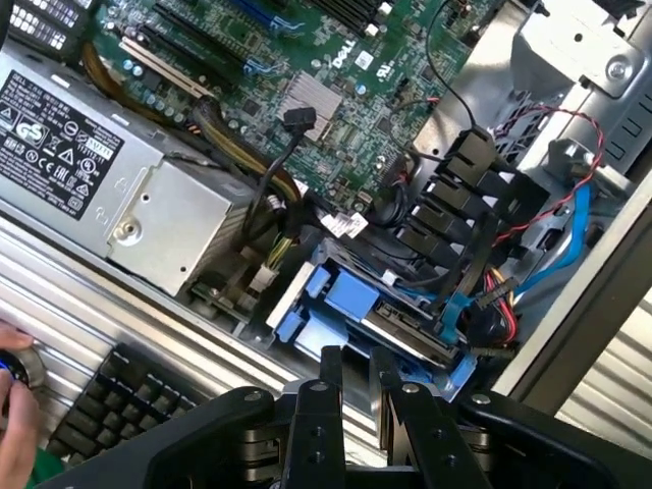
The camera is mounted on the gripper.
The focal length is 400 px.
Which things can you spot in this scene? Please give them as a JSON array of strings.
["open computer case", "green circuit board", "silver power supply", "blue plastic drive caddy", "cables", "black gripper", "black keyboard-like object", "person's hand", "ridged metal work surface"]
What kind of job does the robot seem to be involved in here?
Disassembling or servicing a computer
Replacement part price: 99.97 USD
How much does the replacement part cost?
The replacement part costs 99.97 USD.
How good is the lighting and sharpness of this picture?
The scene is brightly lit and mostly clear, though fine details look a little soft.
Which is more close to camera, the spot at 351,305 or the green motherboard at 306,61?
The spot at 351,305
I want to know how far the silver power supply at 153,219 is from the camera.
217mm
